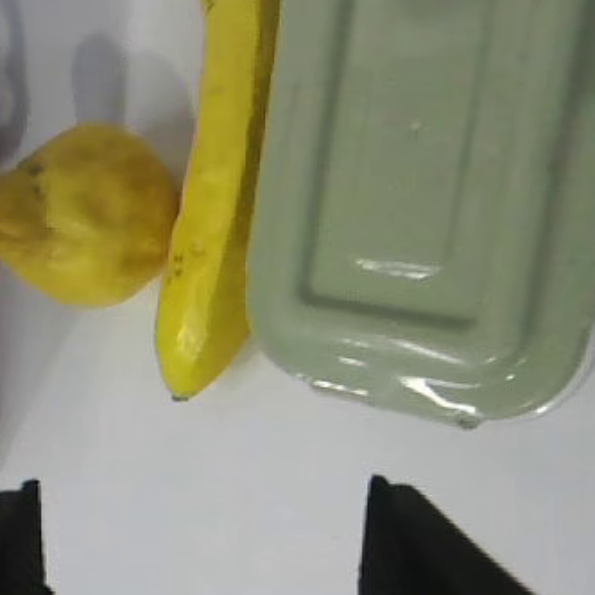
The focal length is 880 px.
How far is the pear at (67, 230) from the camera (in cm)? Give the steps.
Physical size ≈ 6.2 cm
Endpoints: (32, 154), (102, 305)
Apparent size = √((102 - 32)² + (305 - 154)²) = 166 px
Distance = focal length × physical size / apparent size = 880 × 6.2 / 166 = 32.9 cm
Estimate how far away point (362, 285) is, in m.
0.24
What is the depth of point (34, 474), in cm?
42.1
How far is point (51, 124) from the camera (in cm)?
40.4
